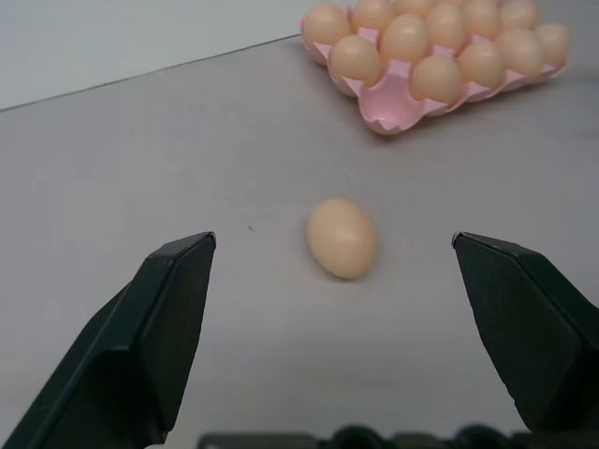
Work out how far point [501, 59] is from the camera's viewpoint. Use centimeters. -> 28.8
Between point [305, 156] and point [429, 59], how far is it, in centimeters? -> 12.2
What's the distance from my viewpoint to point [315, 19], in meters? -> 0.291
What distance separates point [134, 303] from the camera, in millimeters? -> 65
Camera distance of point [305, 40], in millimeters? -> 304
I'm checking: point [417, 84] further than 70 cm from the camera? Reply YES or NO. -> NO.
